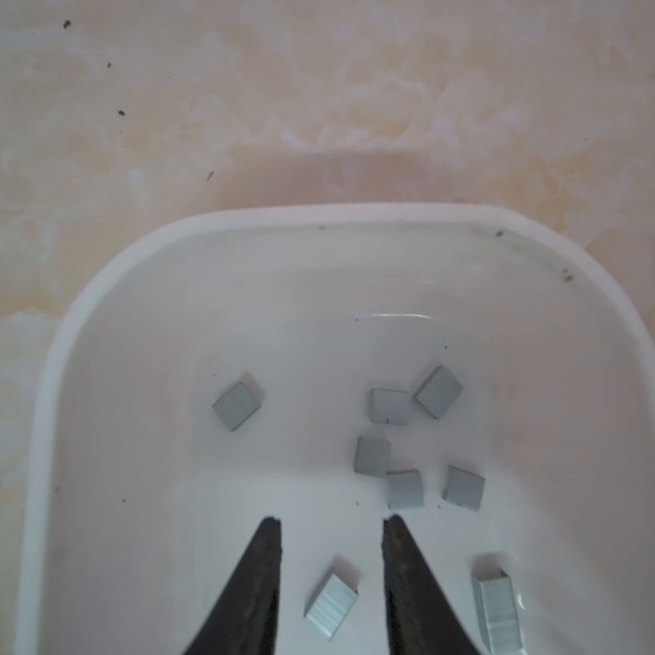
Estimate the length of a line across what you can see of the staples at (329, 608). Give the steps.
Physical size ≈ 2.0 cm
Opposite edges: (316, 628), (346, 584)
Apparent size = √((346 - 316)² + (628 - 584)²) = 53 px
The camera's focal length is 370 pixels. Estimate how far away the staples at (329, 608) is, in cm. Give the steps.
Distance from the camera = focal length · physical size / apparent size = 370 · 2.0 / 53 = 14.0 cm
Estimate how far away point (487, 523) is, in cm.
14.9
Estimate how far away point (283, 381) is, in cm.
15.5
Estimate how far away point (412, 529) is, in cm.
14.8
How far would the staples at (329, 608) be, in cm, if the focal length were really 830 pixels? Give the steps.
Distance from the camera = focal length · physical size / apparent size = 830 · 2.0 / 53 = 31.3 cm
